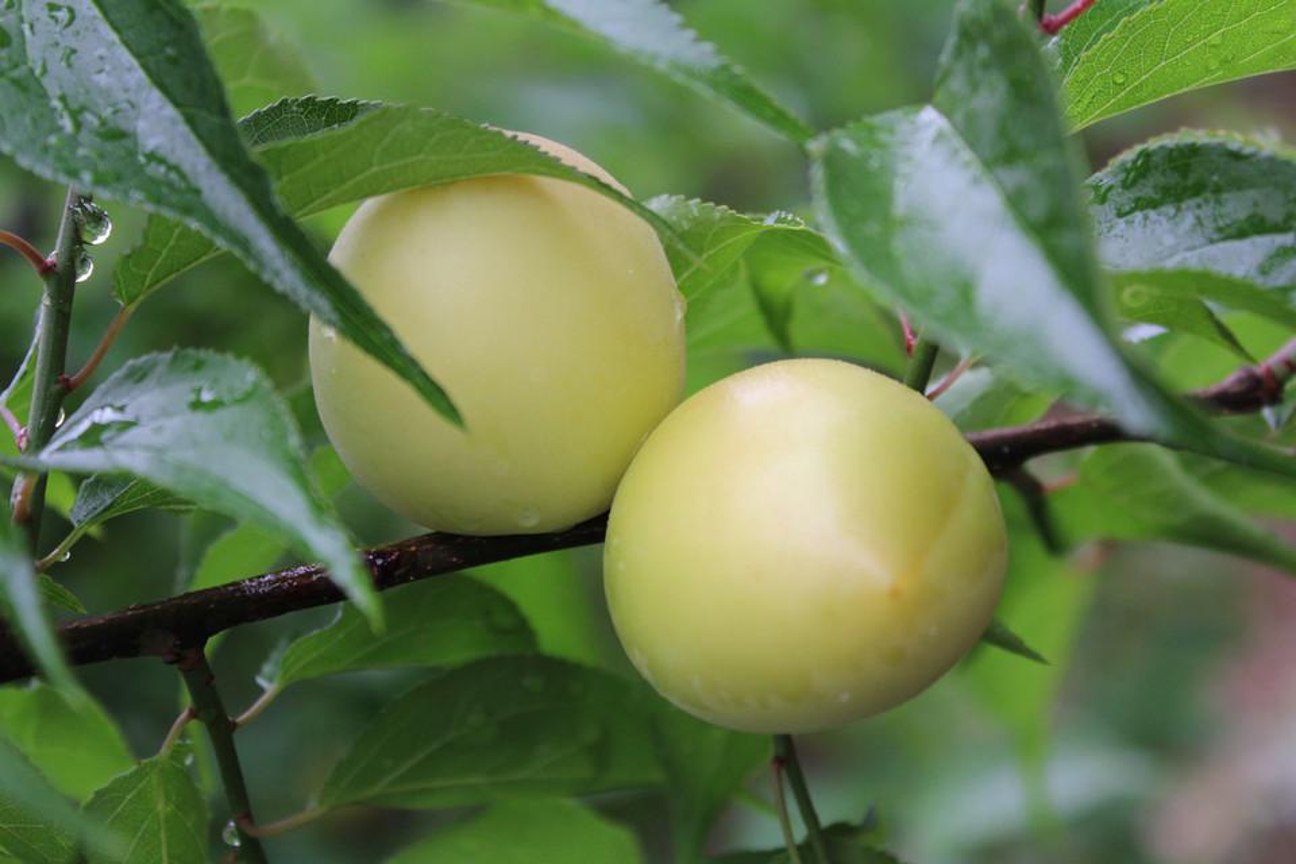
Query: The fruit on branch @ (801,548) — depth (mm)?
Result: 204 mm from the camera.
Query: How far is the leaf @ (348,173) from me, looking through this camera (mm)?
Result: Roughly 203 mm.
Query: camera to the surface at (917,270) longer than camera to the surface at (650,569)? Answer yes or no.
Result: no
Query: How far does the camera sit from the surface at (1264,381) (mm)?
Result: Around 255 mm.
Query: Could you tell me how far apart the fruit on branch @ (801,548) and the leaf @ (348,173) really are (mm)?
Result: 61 mm
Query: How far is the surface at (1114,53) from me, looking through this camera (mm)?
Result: 229 mm, roughly.
